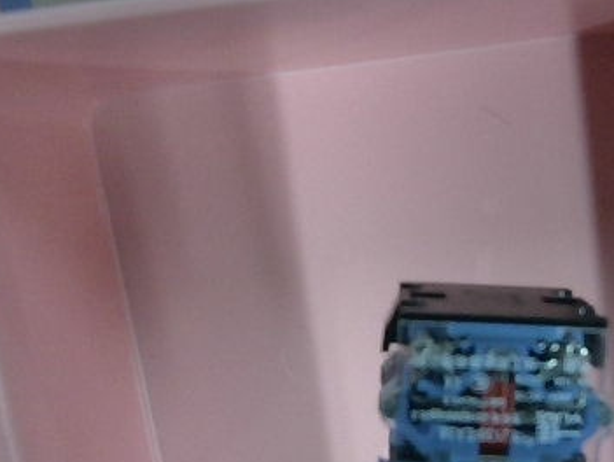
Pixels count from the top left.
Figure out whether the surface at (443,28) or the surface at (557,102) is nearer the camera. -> the surface at (443,28)
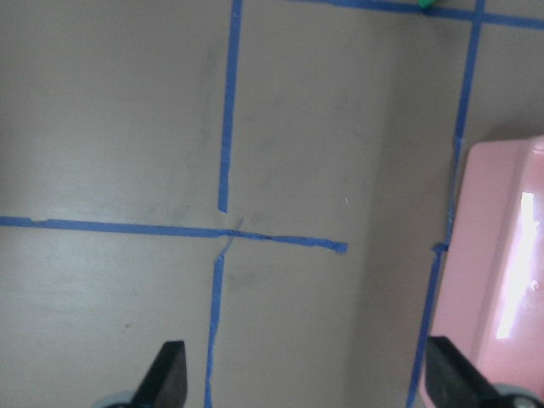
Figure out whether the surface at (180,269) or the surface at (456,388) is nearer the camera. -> the surface at (456,388)
